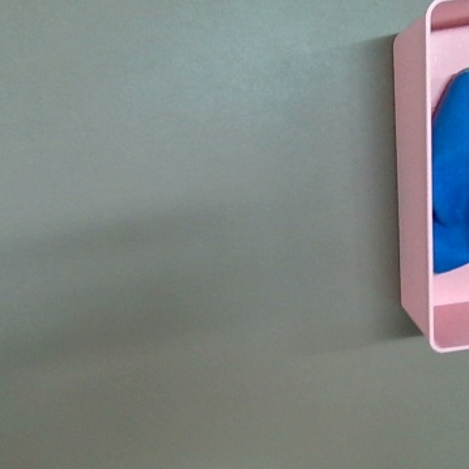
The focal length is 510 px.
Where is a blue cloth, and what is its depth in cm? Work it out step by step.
Position in the image: (465, 177)
Edge pixels: (465, 71), (465, 264)
Apparent span = 264 - 71 = 193 px
True span ≈ 19.7 cm
Distance = focal length × true span / apparent span = 510 × 19.7 / 193 = 52.1 cm
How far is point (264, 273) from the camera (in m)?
0.59
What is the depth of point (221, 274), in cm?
58.8
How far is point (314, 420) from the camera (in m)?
0.64
